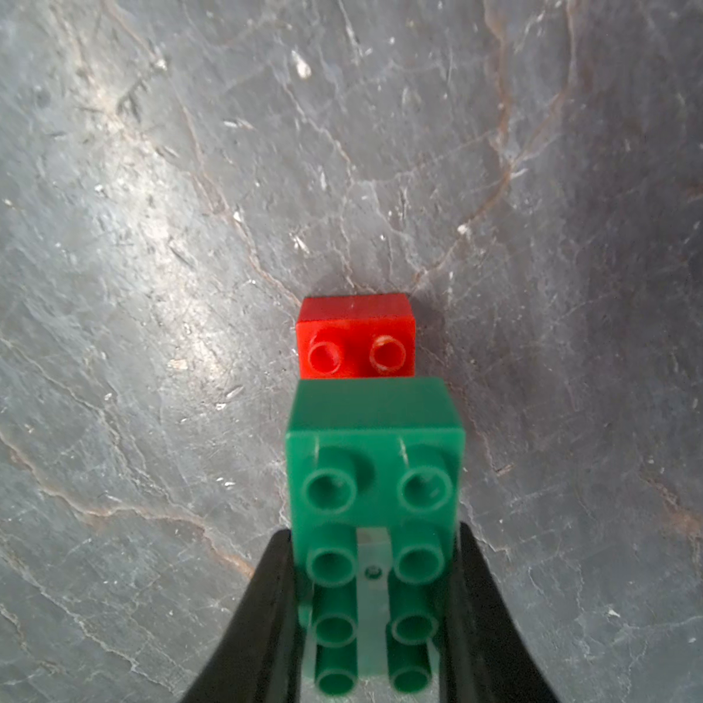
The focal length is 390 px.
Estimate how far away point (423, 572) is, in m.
0.071
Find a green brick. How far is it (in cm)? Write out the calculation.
Position in the image: (351, 599)
Edges: (292, 537), (454, 534)
Apparent span = √((454 - 292)² + (537 - 534)²) = 162 px
True span ≈ 2.9 cm
Depth = focal length · true span / apparent span = 390 · 2.9 / 162 = 7.0 cm
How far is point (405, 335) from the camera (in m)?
0.105
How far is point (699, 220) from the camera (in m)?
0.113
